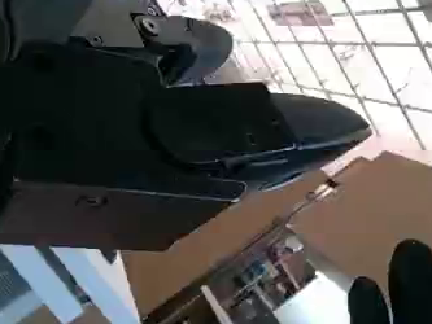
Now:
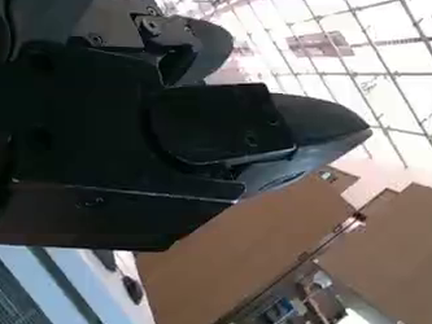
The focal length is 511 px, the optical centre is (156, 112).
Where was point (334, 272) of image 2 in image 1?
[306, 238]
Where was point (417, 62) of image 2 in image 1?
[394, 33]
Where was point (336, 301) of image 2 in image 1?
[306, 264]
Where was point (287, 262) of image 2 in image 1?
[259, 226]
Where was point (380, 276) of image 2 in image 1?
[350, 241]
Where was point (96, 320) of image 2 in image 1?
[70, 279]
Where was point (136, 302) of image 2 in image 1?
[110, 262]
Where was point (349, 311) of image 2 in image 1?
[318, 274]
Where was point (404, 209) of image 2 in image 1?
[376, 177]
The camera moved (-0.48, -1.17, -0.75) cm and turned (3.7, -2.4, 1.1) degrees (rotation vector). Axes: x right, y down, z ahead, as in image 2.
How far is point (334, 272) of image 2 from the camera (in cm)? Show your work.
Same point in image 1: (306, 238)
Lens distortion: small
With the camera's turn undone = (306, 238) rotated by (-3.7, 2.4, -1.1) degrees = (335, 272)
Shift in x = 335 - 334 = 1 px, too small to triangulate
Estimated depth ≈ 290.5 cm
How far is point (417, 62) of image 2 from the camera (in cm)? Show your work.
Same point in image 1: (394, 33)
Lens distortion: small
With the camera's turn undone = (394, 33) rotated by (-3.7, 2.4, -1.1) degrees = (417, 60)
Shift in y = 60 - 62 = -2 px, too small to triangulate
Estimated depth ≈ 326.0 cm
